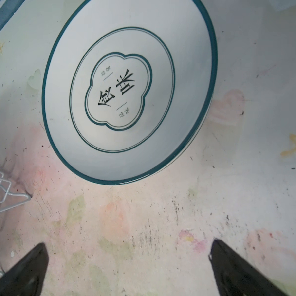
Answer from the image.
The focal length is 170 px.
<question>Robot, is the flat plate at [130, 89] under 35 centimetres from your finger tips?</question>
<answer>yes</answer>
